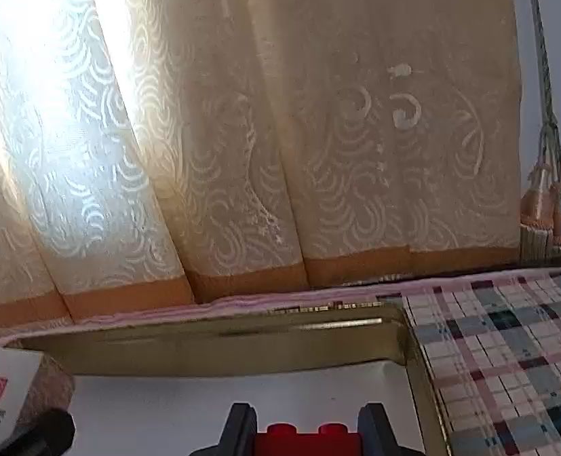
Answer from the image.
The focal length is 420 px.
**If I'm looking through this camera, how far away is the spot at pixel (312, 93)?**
About 12.2 inches.

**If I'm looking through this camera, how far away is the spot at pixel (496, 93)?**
About 11.9 inches.

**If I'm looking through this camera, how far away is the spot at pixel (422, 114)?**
About 12.3 inches.

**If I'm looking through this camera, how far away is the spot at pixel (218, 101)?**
About 12.4 inches.

